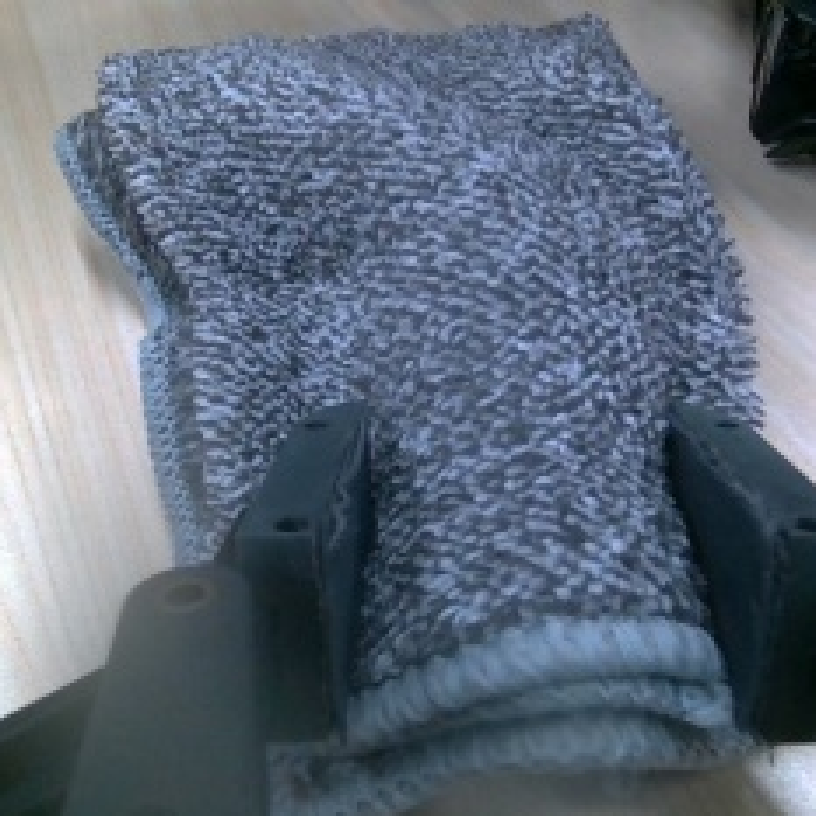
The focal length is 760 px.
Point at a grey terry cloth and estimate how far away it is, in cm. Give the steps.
Pixel: (404, 218)
Opposite edges: (154, 456), (755, 350)
Size in pixels = sqrt((755 - 154)^2 + (456 - 350)^2) = 610 px
Actual size ≈ 8.4 cm
Depth = focal length * actual size / size in pixels = 760 * 8.4 / 610 = 10.5 cm
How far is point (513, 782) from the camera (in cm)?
8.4
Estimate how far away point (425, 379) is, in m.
0.095
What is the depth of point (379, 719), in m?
0.076
